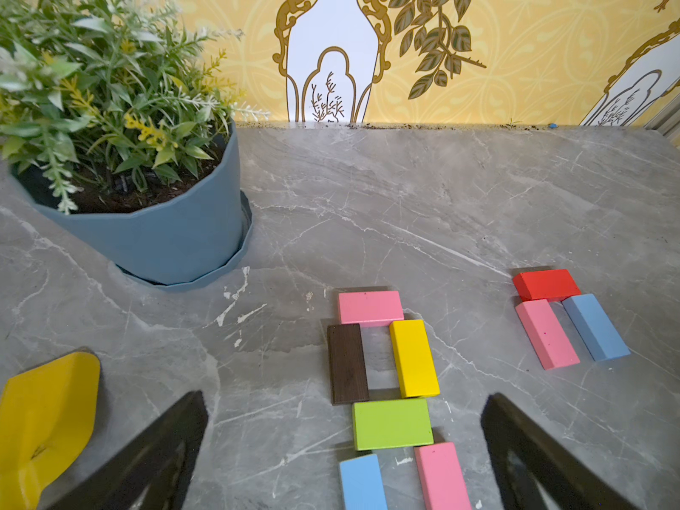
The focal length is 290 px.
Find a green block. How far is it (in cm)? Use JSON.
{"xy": [392, 423], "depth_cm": 22.1}
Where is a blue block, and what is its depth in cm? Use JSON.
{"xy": [604, 342], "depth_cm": 27.4}
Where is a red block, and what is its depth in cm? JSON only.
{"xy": [553, 285], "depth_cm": 30.6}
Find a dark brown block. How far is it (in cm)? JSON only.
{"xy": [346, 356], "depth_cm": 24.3}
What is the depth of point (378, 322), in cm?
26.5
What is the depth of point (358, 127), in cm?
44.5
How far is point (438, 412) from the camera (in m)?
0.241
